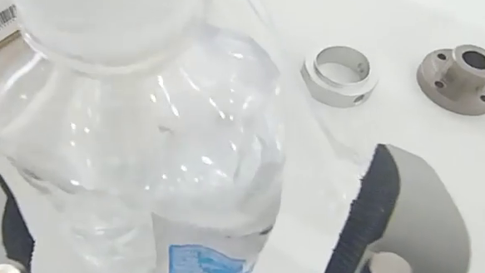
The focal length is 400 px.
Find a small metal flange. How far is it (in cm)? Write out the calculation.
Position in the image: (462, 79)
Opposite edges: (453, 48), (467, 114)
Apparent size = sqrt((467 - 453)**2 + (114 - 48)**2) = 67 px
Physical size ~ 4.5 cm
Distance from the camera = focal length * physical size / apparent size = 400 * 4.5 / 67 = 26.9 cm
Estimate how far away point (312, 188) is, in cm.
22.8
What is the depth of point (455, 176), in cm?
23.5
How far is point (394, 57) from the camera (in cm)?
29.1
